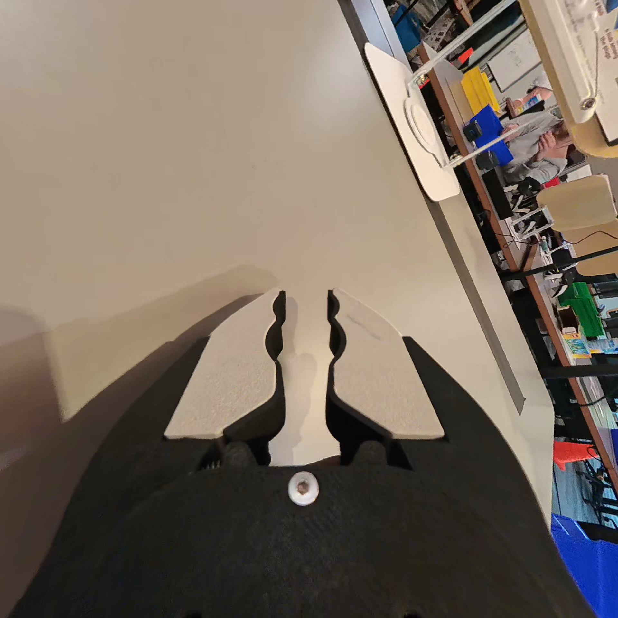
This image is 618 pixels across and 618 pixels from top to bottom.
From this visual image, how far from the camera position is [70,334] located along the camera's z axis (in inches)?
3.81

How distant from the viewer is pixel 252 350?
3.48 inches

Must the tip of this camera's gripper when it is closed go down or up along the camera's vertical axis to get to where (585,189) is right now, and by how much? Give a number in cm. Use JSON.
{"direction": "up", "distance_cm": 53.8}

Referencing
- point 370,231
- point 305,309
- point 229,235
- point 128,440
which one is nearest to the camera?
point 128,440

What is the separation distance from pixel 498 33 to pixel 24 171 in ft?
21.693

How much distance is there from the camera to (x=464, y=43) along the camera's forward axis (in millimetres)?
3922

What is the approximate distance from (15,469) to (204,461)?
73 millimetres

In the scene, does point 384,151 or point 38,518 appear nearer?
point 38,518

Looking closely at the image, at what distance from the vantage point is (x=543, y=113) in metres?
1.577

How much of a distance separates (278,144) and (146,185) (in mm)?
108

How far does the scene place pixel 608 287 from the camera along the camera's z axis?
2550mm

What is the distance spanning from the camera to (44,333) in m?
0.093

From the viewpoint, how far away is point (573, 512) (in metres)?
3.231

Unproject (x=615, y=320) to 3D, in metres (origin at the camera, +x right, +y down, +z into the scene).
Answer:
(3.142, 0.117, 2.654)

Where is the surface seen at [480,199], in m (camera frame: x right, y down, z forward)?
(0.871, -0.556, 1.314)

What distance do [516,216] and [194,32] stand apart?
6.522ft

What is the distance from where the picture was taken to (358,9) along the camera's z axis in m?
0.362

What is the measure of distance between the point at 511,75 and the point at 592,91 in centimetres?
249.2

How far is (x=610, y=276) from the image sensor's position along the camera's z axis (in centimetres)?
247.2

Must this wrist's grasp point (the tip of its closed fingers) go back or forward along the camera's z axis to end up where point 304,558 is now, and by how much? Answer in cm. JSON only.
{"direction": "back", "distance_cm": 10.3}

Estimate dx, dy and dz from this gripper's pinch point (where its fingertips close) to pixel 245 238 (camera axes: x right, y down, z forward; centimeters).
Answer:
(-3.7, -3.4, 1.1)

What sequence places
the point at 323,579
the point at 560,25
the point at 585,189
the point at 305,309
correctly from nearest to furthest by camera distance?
the point at 323,579 → the point at 305,309 → the point at 560,25 → the point at 585,189

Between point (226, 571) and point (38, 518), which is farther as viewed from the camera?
point (38, 518)

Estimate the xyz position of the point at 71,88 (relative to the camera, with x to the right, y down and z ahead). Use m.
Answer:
(-0.107, -0.099, 0.116)

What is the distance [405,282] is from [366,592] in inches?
9.93

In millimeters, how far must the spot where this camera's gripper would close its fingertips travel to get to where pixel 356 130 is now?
230

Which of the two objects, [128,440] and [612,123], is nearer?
[128,440]
